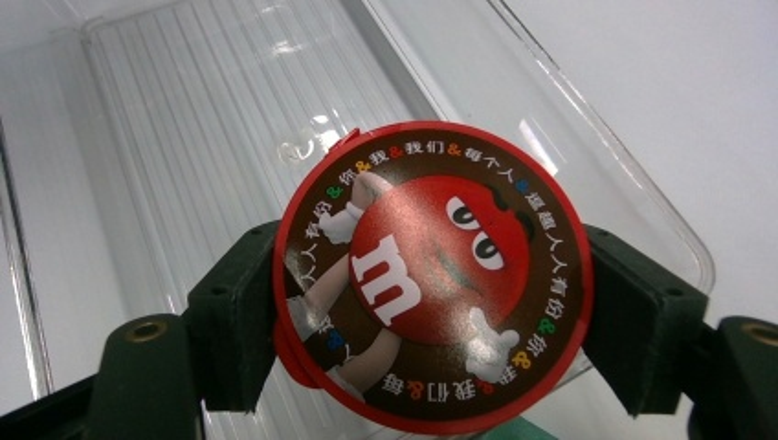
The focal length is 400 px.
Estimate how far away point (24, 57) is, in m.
0.211
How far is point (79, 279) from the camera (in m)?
0.169
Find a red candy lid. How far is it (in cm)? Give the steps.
Position in the image: (433, 286)
Opposite edges: (274, 277), (591, 277)
Size in pixels = 591 - 274 = 317 px
True size ~ 5.9 cm
Distance from the camera = focal length * true size / size in pixels = 400 * 5.9 / 317 = 7.4 cm
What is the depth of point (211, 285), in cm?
6.6
